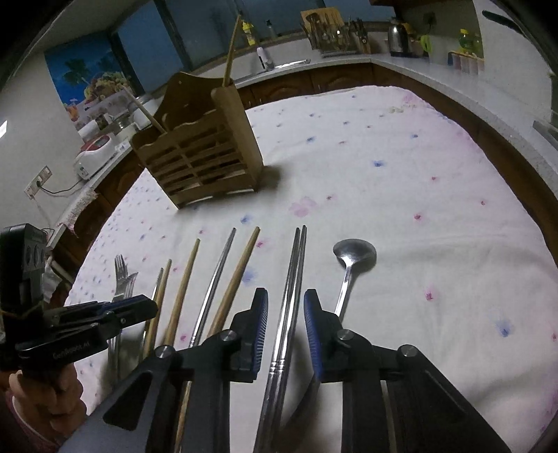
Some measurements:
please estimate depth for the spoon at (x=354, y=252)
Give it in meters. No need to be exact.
0.17 meters
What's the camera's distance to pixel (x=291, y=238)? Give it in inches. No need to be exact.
8 inches
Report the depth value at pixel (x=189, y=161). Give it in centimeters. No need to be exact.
24 centimeters
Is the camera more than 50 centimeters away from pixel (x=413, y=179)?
No
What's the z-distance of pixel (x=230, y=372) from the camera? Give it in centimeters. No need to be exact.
6 centimeters
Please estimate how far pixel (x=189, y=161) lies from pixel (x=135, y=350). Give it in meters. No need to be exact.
0.24 meters
